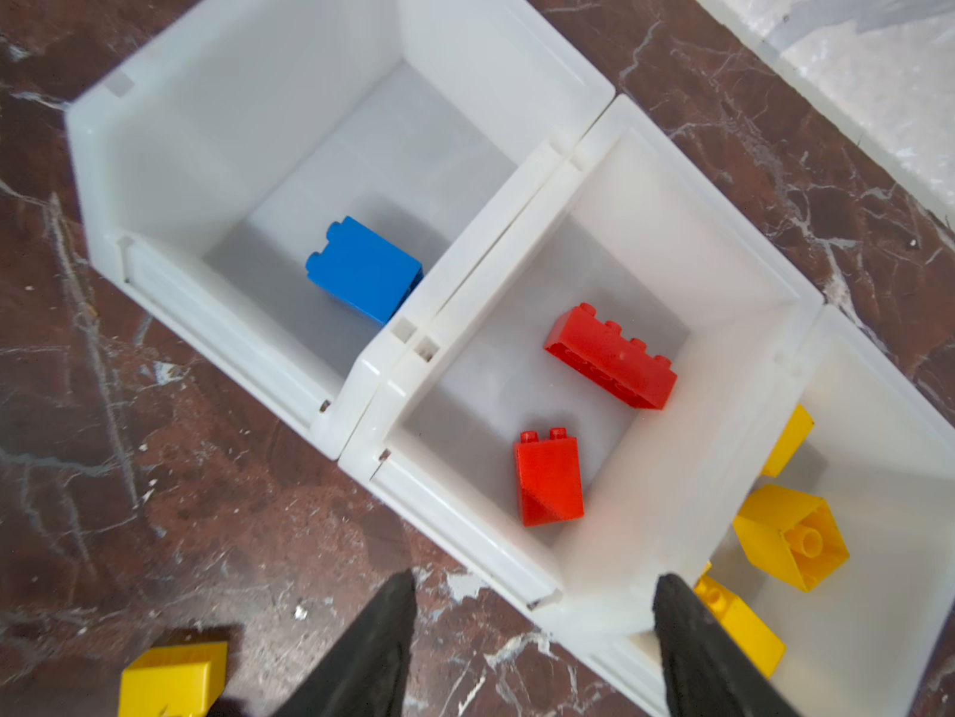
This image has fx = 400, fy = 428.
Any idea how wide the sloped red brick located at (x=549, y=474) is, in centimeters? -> I'd put it at 3.2 cm.
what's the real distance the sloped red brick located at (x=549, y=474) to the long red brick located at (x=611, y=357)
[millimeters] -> Approximately 63 mm.
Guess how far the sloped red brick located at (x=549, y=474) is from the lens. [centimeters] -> 20.3 cm from the camera.
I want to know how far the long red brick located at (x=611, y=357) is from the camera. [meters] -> 0.199 m.
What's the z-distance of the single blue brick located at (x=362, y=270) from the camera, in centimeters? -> Somewhere near 17.9 cm.
